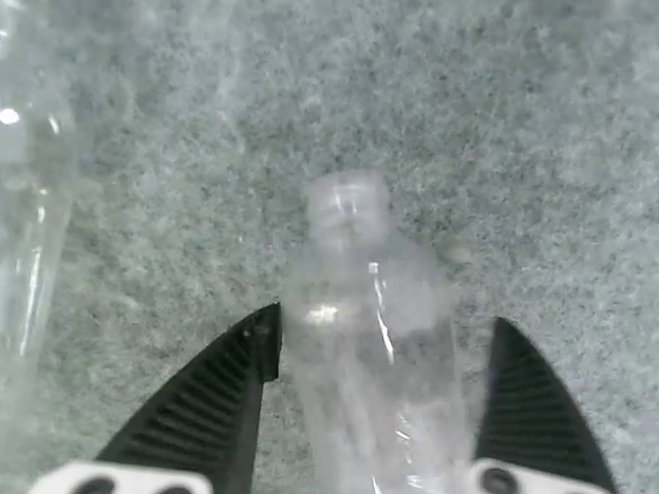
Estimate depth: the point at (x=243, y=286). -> 13.9 centimetres
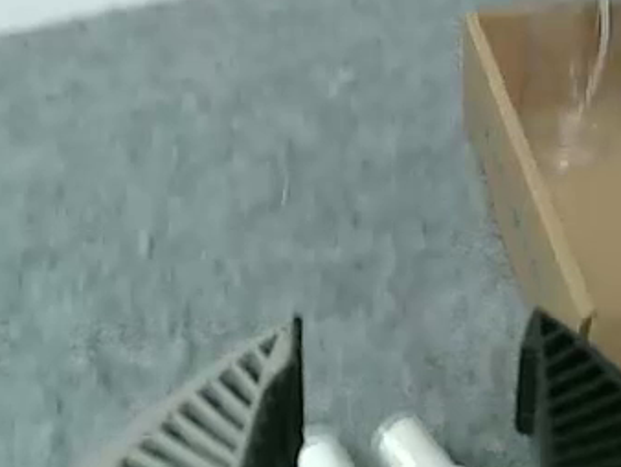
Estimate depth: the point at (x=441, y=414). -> 30.4 centimetres
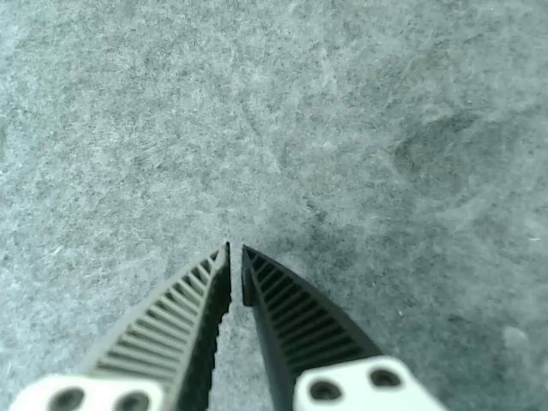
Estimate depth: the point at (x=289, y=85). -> 15.5 centimetres
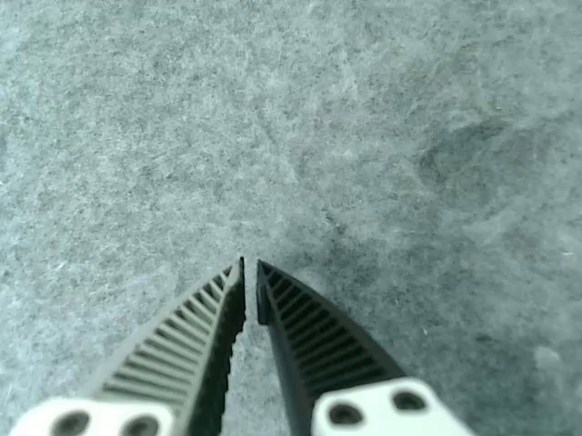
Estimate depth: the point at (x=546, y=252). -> 13.6 centimetres
